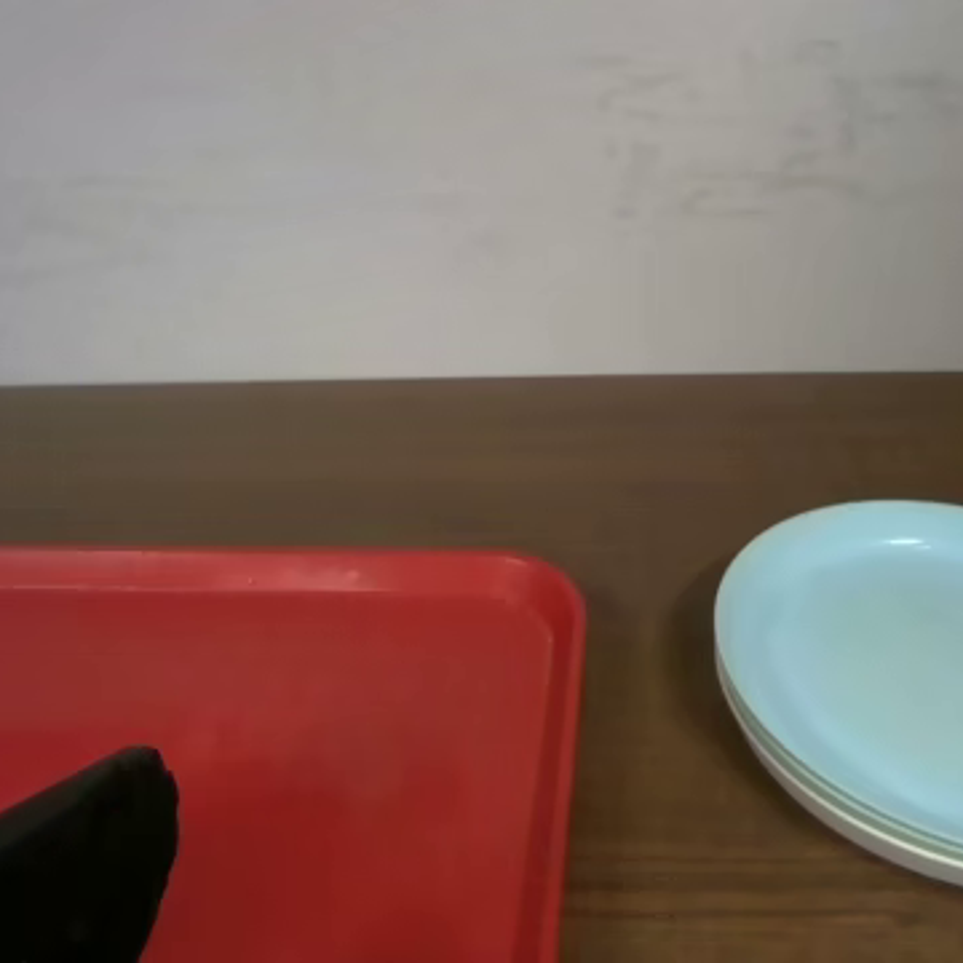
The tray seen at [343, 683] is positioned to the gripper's left.
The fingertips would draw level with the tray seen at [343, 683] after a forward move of 0.216 metres.
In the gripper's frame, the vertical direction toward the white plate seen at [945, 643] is down.
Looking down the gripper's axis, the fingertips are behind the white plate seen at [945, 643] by 0.224 metres.
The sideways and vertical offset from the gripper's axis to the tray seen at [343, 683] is 0.100 metres to the left and 0.153 metres down.
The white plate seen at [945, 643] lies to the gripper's right.
